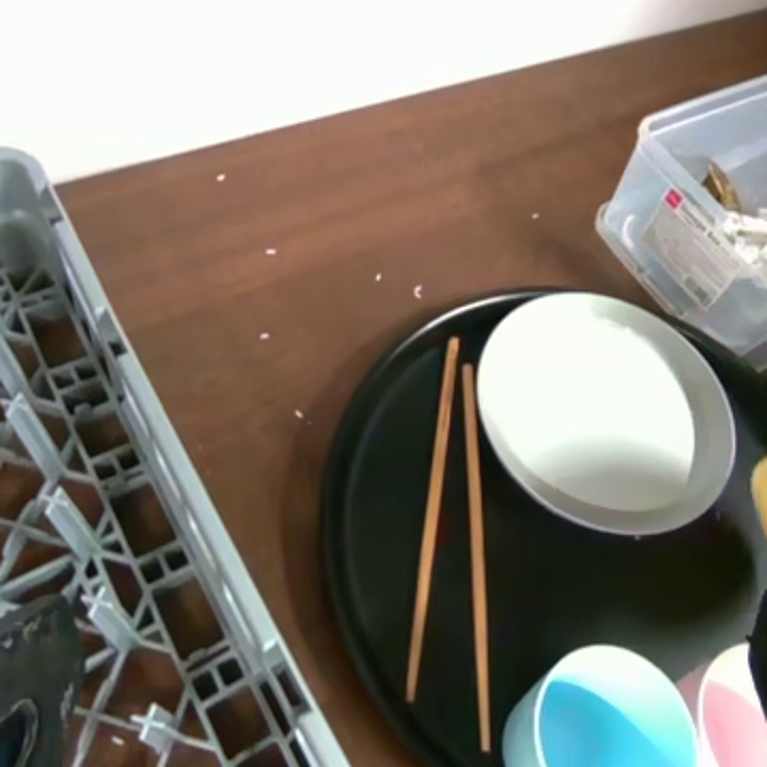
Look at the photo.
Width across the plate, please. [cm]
18.8 centimeters

